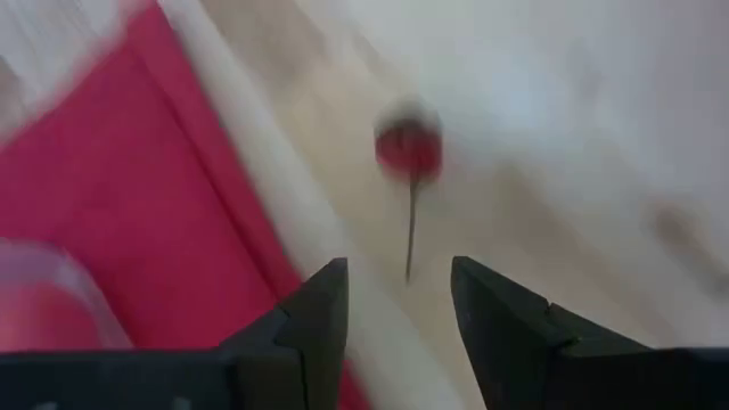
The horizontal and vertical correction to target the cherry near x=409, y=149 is 0cm right and 3cm up.
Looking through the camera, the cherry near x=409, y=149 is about 12cm away.
